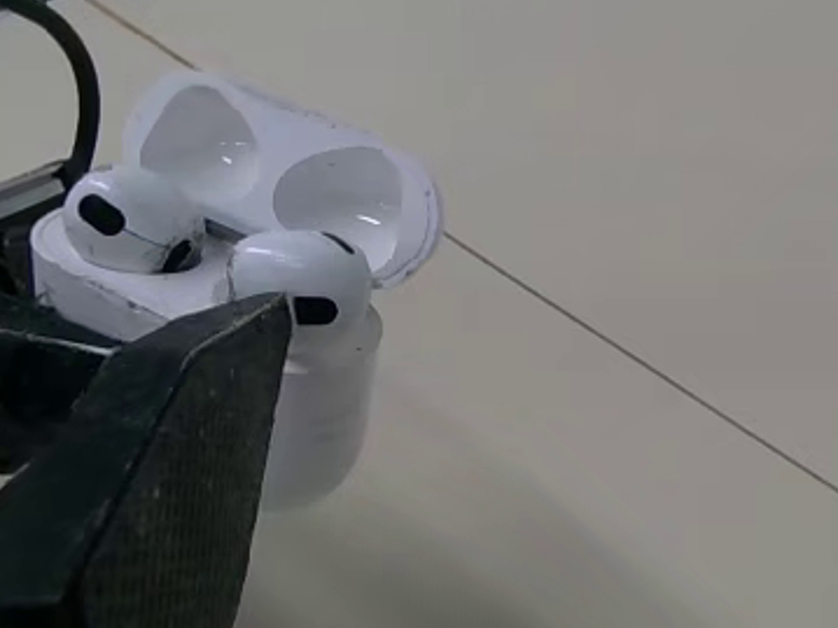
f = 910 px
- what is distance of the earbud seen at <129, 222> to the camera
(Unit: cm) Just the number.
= 13.4
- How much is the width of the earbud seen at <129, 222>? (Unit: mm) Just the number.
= 21
